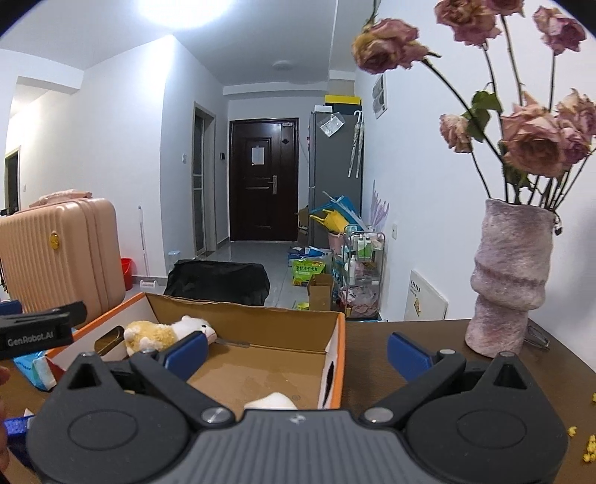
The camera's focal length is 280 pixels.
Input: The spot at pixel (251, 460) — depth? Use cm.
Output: 4 centimetres, roughly.
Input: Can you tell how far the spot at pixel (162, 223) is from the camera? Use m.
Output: Somewhere near 2.49 metres.
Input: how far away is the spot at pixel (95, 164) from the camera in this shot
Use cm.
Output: Roughly 225 centimetres.
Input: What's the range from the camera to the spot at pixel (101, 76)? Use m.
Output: About 1.94 metres.
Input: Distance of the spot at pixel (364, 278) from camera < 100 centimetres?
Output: No.
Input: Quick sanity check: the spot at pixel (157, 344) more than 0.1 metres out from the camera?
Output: Yes.
